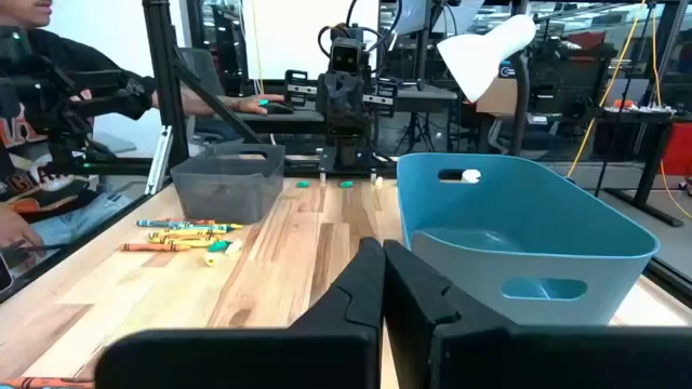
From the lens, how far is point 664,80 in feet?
9.363

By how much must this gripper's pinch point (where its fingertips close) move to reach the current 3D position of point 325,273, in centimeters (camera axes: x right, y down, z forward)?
(-4.2, 7.6, 31.3)

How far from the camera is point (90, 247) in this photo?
18.35 inches

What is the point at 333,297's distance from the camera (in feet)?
0.222

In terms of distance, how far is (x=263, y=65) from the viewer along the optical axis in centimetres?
320.6

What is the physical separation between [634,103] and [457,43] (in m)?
2.651

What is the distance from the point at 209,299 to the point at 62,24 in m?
3.282

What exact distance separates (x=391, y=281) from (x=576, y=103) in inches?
103.23

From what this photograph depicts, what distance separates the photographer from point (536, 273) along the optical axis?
0.245m

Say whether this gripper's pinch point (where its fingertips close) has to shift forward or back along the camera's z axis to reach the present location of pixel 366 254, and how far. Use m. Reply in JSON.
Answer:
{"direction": "back", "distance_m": 0.017}

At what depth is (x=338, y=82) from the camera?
545 millimetres

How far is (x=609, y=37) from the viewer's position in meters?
2.775

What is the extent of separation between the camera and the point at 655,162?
2.843m

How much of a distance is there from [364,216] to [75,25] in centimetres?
320.0

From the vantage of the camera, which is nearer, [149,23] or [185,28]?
[149,23]

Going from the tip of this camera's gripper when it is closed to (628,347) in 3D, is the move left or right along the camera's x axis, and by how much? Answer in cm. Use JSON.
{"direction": "right", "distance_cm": 1.7}

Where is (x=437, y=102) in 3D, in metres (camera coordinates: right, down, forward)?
(0.273, -0.297, 1.119)

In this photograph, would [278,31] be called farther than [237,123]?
Yes

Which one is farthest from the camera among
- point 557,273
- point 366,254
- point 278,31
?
point 278,31

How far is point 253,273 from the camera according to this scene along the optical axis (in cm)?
41.9

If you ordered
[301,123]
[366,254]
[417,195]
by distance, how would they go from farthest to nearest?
[301,123] > [417,195] > [366,254]

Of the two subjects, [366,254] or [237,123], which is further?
[237,123]

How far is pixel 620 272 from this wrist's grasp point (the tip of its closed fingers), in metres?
0.232

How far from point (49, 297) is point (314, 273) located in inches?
11.10

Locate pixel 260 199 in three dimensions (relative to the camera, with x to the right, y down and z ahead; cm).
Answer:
(-14.0, 0.6, 53.4)

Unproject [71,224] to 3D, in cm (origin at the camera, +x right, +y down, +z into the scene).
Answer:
(-45.4, 4.7, 56.2)

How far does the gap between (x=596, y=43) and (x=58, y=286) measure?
2966 mm
